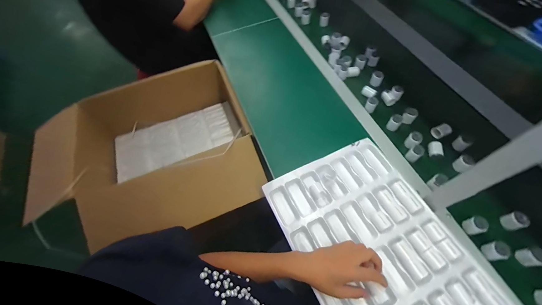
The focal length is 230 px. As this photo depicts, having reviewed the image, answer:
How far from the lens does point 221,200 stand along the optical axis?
0.942 meters

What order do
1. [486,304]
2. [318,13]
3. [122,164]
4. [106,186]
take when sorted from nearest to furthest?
[486,304] → [106,186] → [122,164] → [318,13]

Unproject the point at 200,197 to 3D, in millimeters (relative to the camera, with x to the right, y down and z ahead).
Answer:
(-265, 171, 875)

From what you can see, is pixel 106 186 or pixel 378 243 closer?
pixel 378 243

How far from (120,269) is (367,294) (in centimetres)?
41.5

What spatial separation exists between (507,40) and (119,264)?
142.6 centimetres

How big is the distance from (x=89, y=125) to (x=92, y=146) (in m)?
0.072

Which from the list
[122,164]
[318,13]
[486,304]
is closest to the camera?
[486,304]

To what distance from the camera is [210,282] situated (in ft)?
0.980

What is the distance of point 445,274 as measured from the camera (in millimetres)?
456

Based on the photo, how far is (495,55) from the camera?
3.274 feet

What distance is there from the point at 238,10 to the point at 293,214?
108.3cm

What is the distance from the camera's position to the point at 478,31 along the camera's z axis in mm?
1038

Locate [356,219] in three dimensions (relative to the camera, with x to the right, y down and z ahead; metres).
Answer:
(0.195, 0.153, 0.527)

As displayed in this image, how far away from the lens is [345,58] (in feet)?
2.486

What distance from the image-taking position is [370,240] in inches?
19.61

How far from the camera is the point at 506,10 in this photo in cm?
88.6

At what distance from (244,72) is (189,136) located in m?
0.312

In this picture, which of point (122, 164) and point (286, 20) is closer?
point (122, 164)

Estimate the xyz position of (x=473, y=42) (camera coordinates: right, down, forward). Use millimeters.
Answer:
(951, -514, 1083)

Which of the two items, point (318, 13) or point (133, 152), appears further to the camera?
point (318, 13)

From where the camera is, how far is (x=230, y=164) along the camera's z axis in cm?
89.4

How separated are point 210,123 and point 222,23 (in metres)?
0.579
